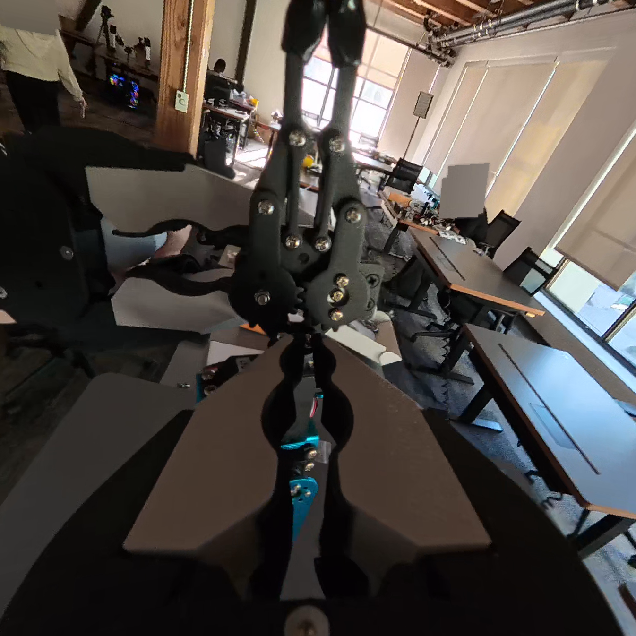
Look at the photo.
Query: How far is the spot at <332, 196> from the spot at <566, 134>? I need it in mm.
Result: 6145 mm
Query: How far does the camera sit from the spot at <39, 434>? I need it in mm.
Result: 1541 mm
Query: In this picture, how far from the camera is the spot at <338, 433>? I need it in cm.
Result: 9.7 cm
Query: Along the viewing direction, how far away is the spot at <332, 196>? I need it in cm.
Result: 12.9 cm
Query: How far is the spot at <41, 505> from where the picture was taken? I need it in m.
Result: 0.383 m
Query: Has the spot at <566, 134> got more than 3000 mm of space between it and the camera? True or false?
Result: true
